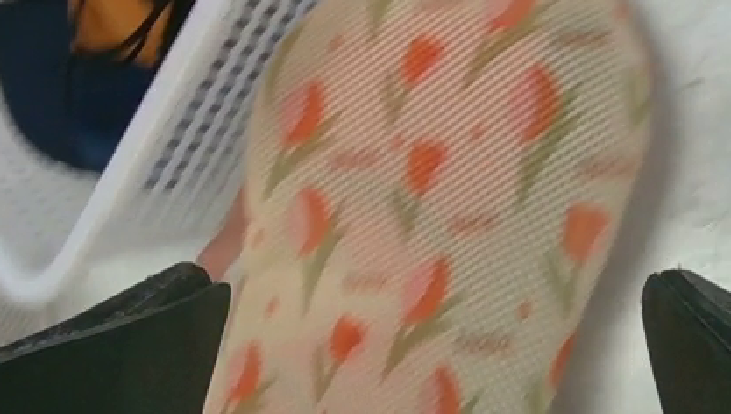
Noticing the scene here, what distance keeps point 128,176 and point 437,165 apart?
0.124 metres

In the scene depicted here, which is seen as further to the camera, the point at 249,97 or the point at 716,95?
the point at 249,97

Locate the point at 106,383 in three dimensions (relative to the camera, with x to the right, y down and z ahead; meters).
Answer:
(-0.033, 0.023, 0.103)

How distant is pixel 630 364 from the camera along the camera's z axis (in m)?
0.284

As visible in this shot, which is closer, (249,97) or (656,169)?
(656,169)

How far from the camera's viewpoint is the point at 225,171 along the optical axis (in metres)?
0.394

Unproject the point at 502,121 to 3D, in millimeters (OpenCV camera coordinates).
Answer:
(53, -33, 290)

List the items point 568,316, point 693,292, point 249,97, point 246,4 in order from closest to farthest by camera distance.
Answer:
1. point 693,292
2. point 568,316
3. point 246,4
4. point 249,97

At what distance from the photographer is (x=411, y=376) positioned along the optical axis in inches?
11.68

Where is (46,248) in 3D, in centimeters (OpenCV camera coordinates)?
(-15.1, 1.9, 38.0)

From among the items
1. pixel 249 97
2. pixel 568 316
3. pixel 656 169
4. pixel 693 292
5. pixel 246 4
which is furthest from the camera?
pixel 249 97

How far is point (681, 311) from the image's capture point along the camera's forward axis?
0.124 metres

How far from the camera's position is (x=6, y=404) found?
8.6cm

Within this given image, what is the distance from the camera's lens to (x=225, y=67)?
0.343 metres

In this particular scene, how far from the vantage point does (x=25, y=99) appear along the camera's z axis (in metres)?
0.448

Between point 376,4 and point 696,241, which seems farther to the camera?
point 376,4

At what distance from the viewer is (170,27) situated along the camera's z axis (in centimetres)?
40.2

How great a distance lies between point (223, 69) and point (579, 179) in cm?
16.6

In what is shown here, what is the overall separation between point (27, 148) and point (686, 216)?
369 mm

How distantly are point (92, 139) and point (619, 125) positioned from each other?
0.921 feet

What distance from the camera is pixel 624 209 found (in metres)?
0.295

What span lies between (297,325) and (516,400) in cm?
10.6

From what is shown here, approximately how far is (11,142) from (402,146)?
0.266 metres
